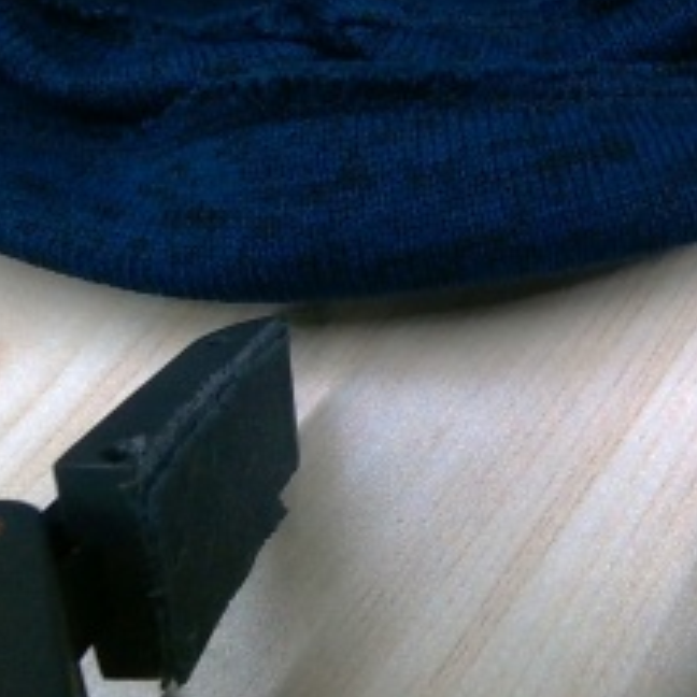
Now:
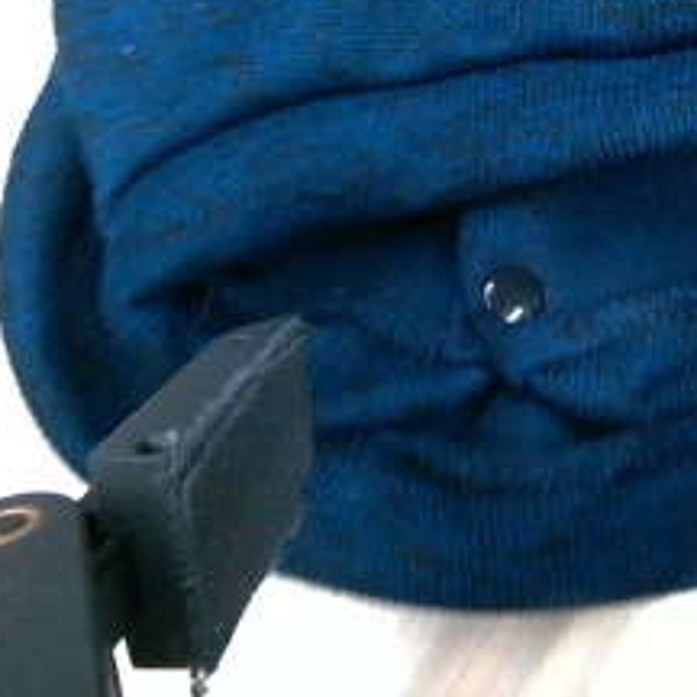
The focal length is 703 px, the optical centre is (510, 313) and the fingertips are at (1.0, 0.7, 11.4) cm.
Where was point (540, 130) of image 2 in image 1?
out of view
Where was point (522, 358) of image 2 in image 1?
[342, 12]
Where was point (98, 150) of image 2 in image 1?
out of view
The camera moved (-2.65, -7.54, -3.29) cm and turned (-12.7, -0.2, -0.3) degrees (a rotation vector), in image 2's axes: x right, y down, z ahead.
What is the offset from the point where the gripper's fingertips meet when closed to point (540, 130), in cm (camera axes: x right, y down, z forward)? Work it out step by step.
Match in image 1: out of view, so can't triangulate
Estimated depth ≈ 10.8 cm
Right of the camera = (x - centre x) · depth / focal length = (540 - 510) · 10.8 / 703 = 0.5 cm
Down from the camera = (y - centre y) · depth / focal length = (130 - 313) · 10.8 / 703 = -2.8 cm
From the fingertips = (right, down, depth) - fingertips = (0.5, -2.8, 10.8) - (1.0, 0.7, 11.4) = (-0.5, -3.5, -0.6) cm
Between the fingers? no
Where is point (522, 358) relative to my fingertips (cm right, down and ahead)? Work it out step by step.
Match in image 1: (342, 12)
Lens distortion: small
Without the rotation = (342, 12) rotated by (12.7, 0.2, 0.3) degrees = (324, -196)
Disparity in y = -196 - 358 = -554 px
Pixels from centre = -196 - 313 = -509 px
Depth = (focal length · move down - pixels from centre · move ahead) / disparity = (703 · (-7.54) - (-509) · (-3.29)) / (-554) = (-5300.62 - 1674.61) / (-554) = -6975.23 / (-554) = 12.6 cm
Right of the camera = (x - centre x) · depth / focal length = (522 - 510) · 12.6 / 703 = 0.2 cm
Down from the camera = (y - centre y) · depth / focal length = (358 - 313) · 12.6 / 703 = 0.8 cm
From the fingertips = (right, down, depth) - fingertips = (0.2, 0.8, 12.6) - (1.0, 0.7, 11.4) = (-0.8, 0.1, 1.2) cm
Between the fingers? maybe
